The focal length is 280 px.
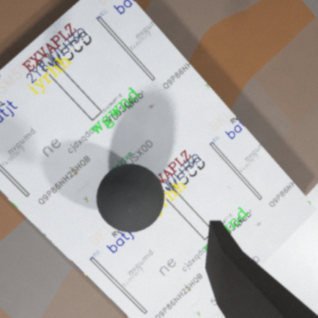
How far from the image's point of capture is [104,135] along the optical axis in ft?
0.592

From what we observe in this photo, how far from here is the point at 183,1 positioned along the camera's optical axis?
0.201 meters

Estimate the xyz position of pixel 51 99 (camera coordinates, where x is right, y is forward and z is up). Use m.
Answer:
(-0.069, 0.174, 0.038)

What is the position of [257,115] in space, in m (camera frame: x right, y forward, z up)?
(0.073, 0.213, 0.033)

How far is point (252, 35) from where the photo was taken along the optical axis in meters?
0.210

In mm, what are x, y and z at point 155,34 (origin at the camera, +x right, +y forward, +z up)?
(-2, 183, 82)

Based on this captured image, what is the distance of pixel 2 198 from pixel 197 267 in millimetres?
141

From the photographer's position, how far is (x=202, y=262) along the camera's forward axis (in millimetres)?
194

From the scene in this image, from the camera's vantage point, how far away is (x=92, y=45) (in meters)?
0.177

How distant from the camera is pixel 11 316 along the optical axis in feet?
0.623

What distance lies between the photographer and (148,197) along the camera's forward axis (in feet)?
0.486

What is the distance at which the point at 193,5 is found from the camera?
20.2 centimetres

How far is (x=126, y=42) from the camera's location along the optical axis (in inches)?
7.10
